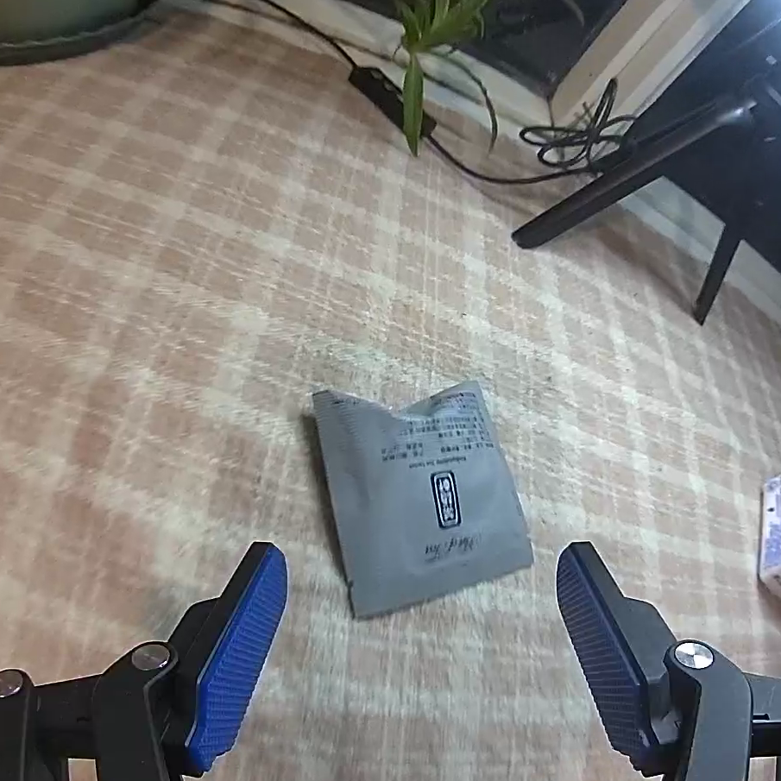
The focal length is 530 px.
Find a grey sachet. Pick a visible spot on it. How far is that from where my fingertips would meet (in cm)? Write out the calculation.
Where the fingertips would meet: pixel (422, 551), depth: about 13.1 cm
Grey sachet: pixel (423, 500), depth: about 17.5 cm
Forward = object depth - fingertip depth = 17.5 - 13.1 = 4.4 cm
Right of the fingertips: about 0.0 cm
Down from the fingertips: about -0.6 cm
Straight-line distance = sqrt(forward^2 + right^2 + down^2) = sqrt(4.4^2 + 0.0^2 + (-0.6)^2) = 4.4 cm
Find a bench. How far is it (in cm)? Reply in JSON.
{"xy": [86, 322], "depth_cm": 15.2}
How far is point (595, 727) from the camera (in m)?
0.170
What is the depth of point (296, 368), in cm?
18.3
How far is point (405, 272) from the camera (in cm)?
23.0
